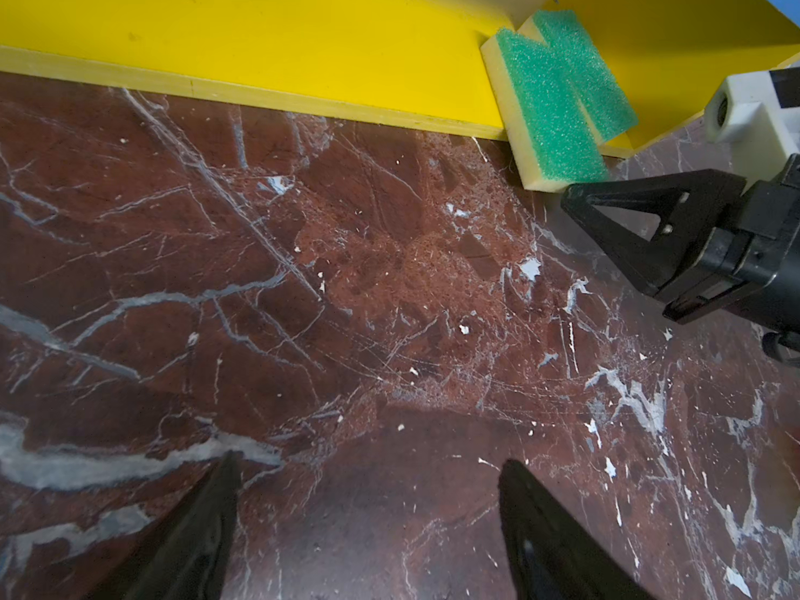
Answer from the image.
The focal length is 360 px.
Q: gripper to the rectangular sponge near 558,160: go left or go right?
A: Right
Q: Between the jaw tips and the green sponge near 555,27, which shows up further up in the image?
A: The green sponge near 555,27
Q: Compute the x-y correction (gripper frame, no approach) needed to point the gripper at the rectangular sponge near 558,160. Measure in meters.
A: Right by 0.134 meters / up by 0.042 meters
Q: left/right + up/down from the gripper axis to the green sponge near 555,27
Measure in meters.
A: Right by 0.163 meters / up by 0.125 meters
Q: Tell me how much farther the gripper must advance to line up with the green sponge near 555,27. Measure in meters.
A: 0.297 meters
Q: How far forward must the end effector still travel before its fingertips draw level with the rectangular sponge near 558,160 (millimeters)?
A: 191 millimeters
